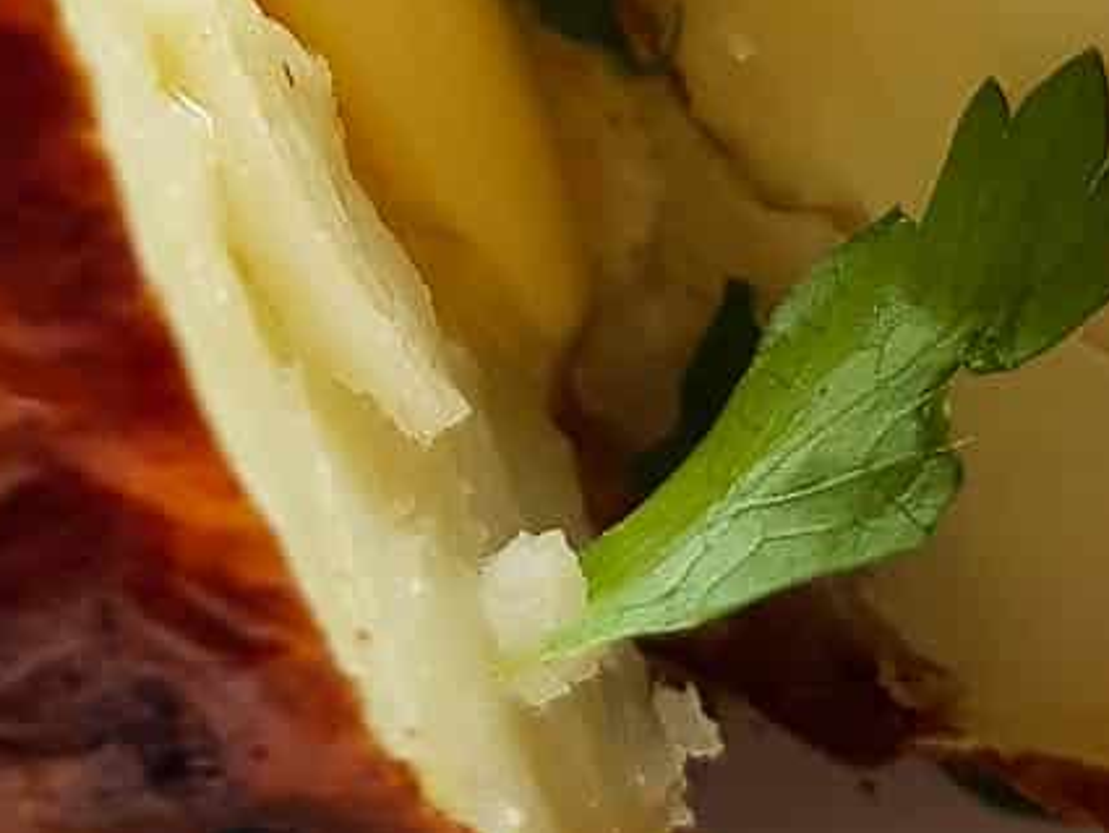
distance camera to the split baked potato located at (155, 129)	21 centimetres.
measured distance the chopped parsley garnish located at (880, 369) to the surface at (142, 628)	4 centimetres.
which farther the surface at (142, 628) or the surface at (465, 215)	The surface at (465, 215).
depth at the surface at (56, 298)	20 centimetres.
